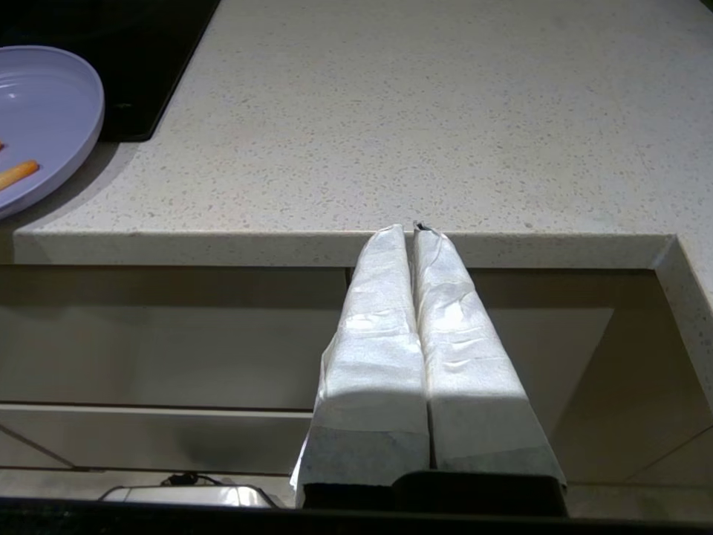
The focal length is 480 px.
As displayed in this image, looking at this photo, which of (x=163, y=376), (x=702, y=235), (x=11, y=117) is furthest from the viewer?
(x=163, y=376)

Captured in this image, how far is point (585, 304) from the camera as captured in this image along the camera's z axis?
37.1 centimetres

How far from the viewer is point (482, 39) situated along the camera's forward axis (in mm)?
430

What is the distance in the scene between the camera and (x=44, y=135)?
1.273 feet

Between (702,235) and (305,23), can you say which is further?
(305,23)

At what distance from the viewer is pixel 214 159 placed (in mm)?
369

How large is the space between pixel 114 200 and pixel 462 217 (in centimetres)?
25.1

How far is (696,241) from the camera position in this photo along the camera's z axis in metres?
0.300

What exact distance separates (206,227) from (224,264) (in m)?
0.033

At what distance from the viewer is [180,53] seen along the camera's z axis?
0.461 m

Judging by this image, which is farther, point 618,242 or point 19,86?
point 19,86

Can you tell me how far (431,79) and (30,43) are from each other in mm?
412

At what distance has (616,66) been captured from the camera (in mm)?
389

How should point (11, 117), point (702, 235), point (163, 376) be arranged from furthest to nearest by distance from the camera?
point (163, 376) > point (11, 117) > point (702, 235)

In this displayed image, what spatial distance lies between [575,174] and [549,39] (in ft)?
0.538

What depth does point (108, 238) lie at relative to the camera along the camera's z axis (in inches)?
13.22

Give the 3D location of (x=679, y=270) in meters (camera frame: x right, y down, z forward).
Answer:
(0.209, 0.002, 0.305)

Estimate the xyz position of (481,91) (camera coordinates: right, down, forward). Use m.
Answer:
(0.102, -0.144, 0.387)

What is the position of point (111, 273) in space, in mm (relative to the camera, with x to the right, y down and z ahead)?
(-192, 4, 376)

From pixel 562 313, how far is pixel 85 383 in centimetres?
52.2

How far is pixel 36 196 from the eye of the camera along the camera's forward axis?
338 millimetres

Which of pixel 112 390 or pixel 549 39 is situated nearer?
pixel 549 39

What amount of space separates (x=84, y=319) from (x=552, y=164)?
0.419 metres
